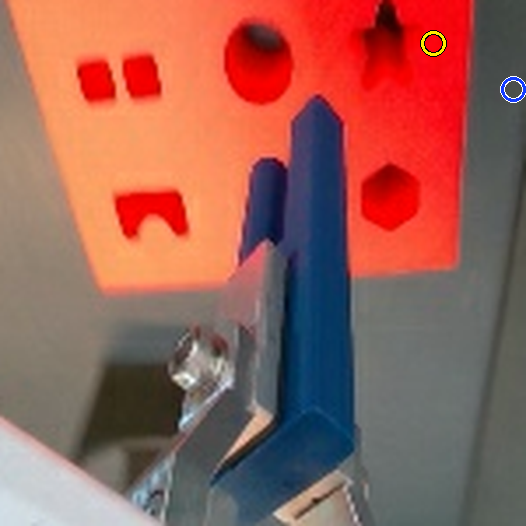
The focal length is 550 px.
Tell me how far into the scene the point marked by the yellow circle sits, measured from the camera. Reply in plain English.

It's 10.4 inches away.

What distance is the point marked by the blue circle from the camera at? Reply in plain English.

It's about 12.7 inches away.

